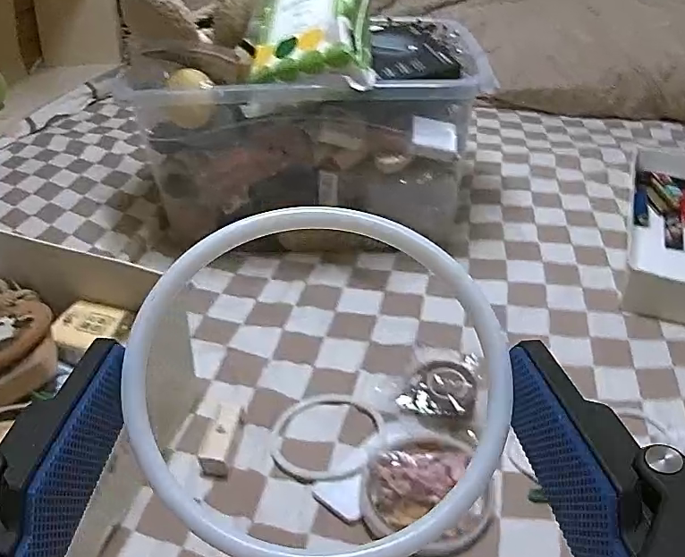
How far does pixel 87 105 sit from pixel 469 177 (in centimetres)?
69.9

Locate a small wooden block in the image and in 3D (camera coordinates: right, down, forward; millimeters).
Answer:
(219, 434), at (-84, 111, 370)

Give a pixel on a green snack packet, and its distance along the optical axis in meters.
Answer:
[316, 19], 0.461 meters

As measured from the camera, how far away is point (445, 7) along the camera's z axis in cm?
95.7

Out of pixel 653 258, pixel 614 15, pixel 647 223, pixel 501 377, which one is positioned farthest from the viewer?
pixel 614 15

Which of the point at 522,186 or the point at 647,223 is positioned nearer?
the point at 647,223

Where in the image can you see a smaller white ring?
(329, 439)

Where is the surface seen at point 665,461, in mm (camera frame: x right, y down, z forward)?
(53, 32, 77)

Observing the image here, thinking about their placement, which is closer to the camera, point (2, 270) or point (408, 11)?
point (2, 270)

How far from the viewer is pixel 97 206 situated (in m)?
0.659

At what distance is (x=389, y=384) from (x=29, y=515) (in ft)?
1.233

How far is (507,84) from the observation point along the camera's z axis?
35.34 inches

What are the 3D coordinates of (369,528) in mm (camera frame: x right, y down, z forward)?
(18, 157, 320)

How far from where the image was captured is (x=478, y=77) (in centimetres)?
47.5

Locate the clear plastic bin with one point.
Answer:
(441,122)

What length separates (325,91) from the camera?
46.4 centimetres

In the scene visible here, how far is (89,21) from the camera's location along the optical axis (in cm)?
101.4

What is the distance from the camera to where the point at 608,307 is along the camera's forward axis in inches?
19.45

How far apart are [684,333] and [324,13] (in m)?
0.454

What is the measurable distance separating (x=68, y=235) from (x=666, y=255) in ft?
2.296

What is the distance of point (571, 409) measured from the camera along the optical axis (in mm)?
93
